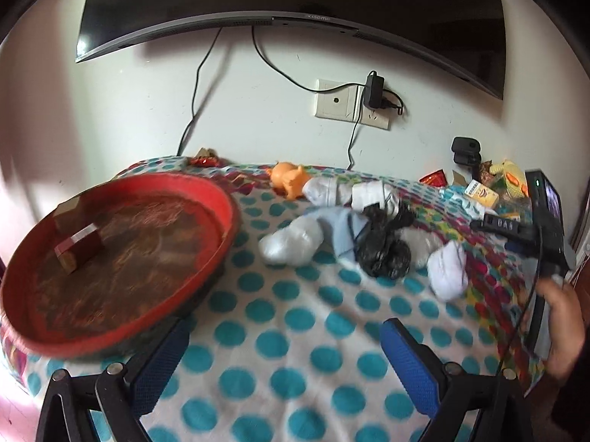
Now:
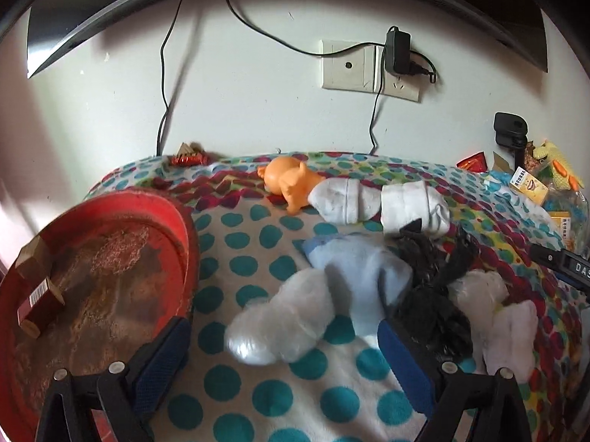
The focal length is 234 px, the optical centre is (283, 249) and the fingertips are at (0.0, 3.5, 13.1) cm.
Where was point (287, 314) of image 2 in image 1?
[297, 232]
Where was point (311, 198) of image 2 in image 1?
[305, 188]
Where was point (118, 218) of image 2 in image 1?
[151, 194]
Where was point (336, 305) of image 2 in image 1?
[324, 233]
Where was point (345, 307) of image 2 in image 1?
[329, 238]
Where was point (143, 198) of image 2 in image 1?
[180, 179]
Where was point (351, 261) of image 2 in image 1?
[332, 215]
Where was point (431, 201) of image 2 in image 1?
[386, 191]
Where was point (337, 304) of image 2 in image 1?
[325, 233]
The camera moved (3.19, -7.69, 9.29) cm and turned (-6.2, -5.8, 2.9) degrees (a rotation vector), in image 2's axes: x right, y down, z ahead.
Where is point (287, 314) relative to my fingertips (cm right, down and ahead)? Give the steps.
In image 1: (297, 232)
Lens distortion: small
Corrected for the turn = (297, 232) rotated by (6.2, 5.8, -2.9) degrees = (320, 205)
Parallax in y = 205 − 314 = -109 px
Pixels from centre = 205 − 249 = -44 px
Depth = (focal length × move down − pixels from centre × move ahead) / parallax = (234 × (-7.69) − (-44) × 9.29) / (-109) = (-1799.46 − (-408.76)) / (-109) = -1390.7 / (-109) = 12.8 cm
Right of the camera = (x − centre x) × depth / focal length = (287 − 283) × 12.8 / 234 = 0.2 cm
Down from the camera = (y − centre y) × depth / focal length = (314 − 249) × 12.8 / 234 = 3.6 cm
Offset = (right, down, depth) − fingertips = (0.2, 3.6, 12.8) − (0.0, 3.5, 13.1) = (0.2, 0.1, -0.3) cm
Between the fingers? yes
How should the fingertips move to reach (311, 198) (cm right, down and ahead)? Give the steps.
In image 1: (305, 188)
Lens distortion: small
Corrected for the turn = (305, 188) rotated by (6.2, 5.8, -2.9) degrees = (326, 157)
Parallax in y = 157 − 198 = -41 px
Pixels from centre = 157 − 249 = -92 px
Depth = (focal length × move down − pixels from centre × move ahead) / parallax = (234 × (-7.69) − (-92) × 9.29) / (-41) = (-1799.46 − (-854.68)) / (-41) = -944.78 / (-41) = 23.0 cm
Right of the camera = (x − centre x) × depth / focal length = (311 − 283) × 23.0 / 234 = 2.8 cm
Down from the camera = (y − centre y) × depth / focal length = (198 − 249) × 23.0 / 234 = -5.0 cm
Offset = (right, down, depth) − fingertips = (2.8, -5.0, 23.0) − (0.0, 3.5, 13.1) = (2.8, -8.5, 9.9) cm
Between the fingers? no
